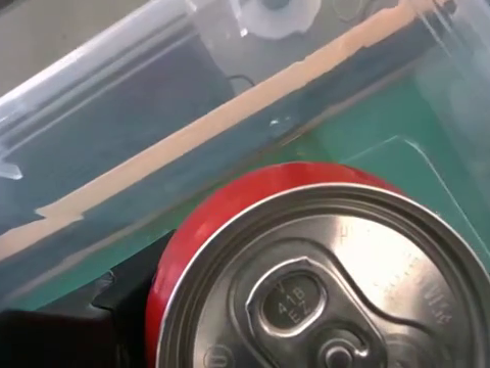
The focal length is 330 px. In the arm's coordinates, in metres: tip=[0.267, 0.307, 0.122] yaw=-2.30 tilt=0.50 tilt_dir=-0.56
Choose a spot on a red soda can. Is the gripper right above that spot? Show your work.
Red soda can: at (323, 276)
Going straight down, the gripper lands at: (289, 244)
Error right in the picture ≈ 0.007 m
Error up in the picture ≈ -0.005 m
Picture right, in the arm's axes = (cos(yaw), sin(yaw)) = (cos(-2.30), sin(-2.30)) = (-0.666, -0.746)
Picture up, in the arm's axes = (-sin(yaw), cos(yaw)) = (0.746, -0.666)
Move = error right · picture right + error up · picture up = 0.007 · (-0.666, -0.746) + (-0.005) · (0.746, -0.666) = (-0.008, -0.002) m
New position = tip + move = (0.267, 0.307) + (-0.008, -0.002) = (0.259, 0.305) m
Distance to move = √((-0.008)² + (-0.002)²) = 0.008 m
Lined up (within 0.02 m)? 0.008 < 0.02, so yes
